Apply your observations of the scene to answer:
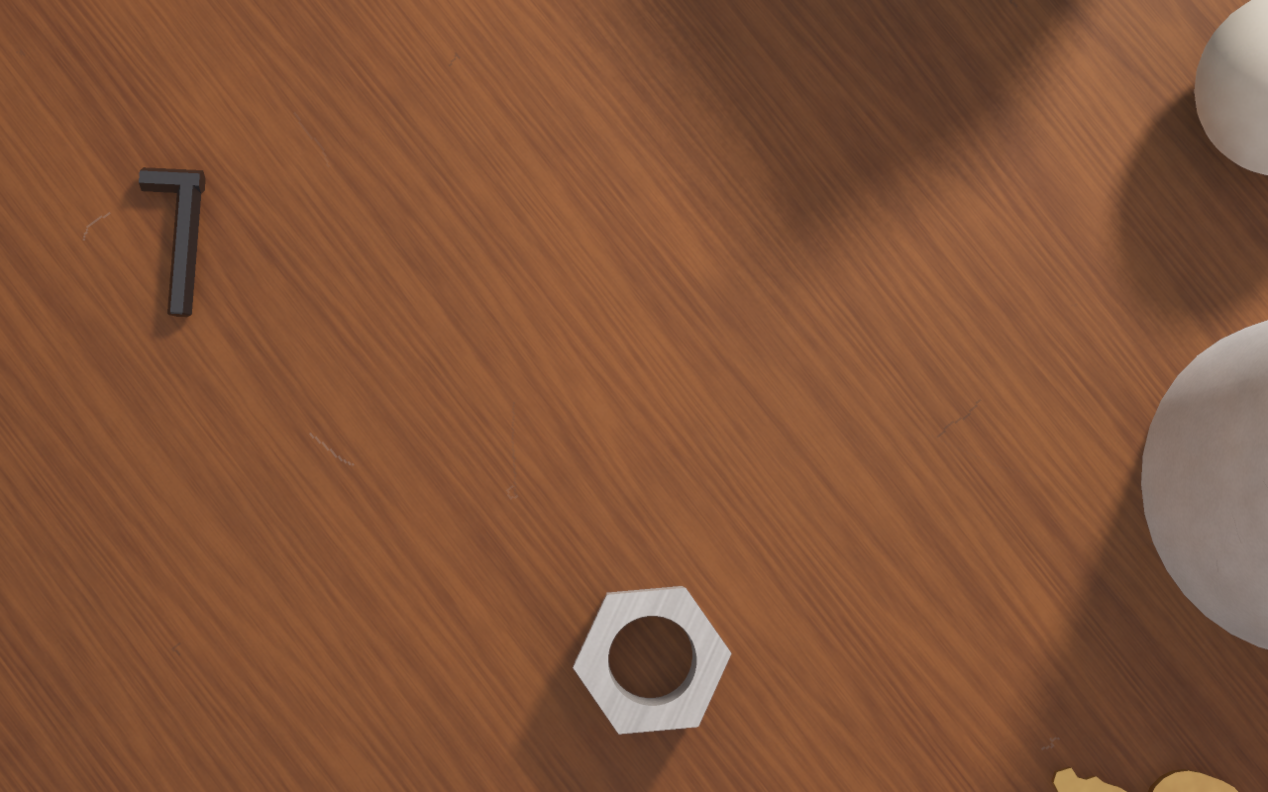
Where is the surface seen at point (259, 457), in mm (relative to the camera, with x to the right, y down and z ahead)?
(-92, 15, 354)

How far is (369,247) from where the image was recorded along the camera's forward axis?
36.0cm

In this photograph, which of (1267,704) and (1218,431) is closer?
(1218,431)

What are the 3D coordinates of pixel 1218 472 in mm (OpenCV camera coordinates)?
(127, 17, 312)

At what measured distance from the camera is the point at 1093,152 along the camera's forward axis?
366 mm

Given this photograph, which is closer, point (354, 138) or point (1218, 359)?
point (1218, 359)

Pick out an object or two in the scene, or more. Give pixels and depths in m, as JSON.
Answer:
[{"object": "hex key", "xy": [183, 230], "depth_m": 0.354}]

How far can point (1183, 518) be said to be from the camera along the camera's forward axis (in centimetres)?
33.4

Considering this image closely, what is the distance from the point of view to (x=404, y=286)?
359mm

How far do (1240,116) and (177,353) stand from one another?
26.2 centimetres

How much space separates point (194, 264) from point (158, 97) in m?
0.045

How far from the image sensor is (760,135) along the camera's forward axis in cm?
36.5

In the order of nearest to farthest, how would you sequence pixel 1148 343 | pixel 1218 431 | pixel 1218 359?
1. pixel 1218 431
2. pixel 1218 359
3. pixel 1148 343

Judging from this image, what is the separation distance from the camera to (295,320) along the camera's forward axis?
358mm

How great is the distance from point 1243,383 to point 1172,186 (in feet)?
0.243

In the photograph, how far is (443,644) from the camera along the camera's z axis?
13.78 inches

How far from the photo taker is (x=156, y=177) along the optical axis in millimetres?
355

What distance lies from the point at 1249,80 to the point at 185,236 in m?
0.256
